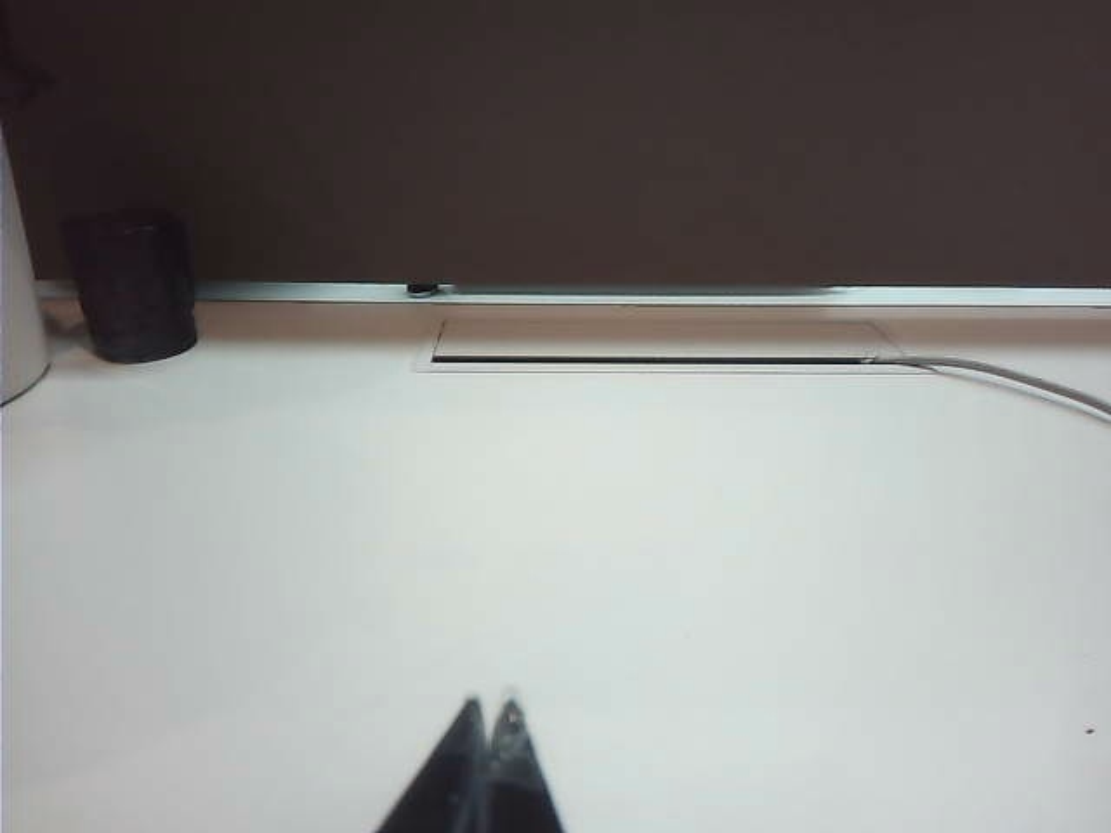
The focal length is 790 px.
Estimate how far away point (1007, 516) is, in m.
0.433
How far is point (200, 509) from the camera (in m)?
0.427
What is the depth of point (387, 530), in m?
0.412
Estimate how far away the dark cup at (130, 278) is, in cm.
57.8
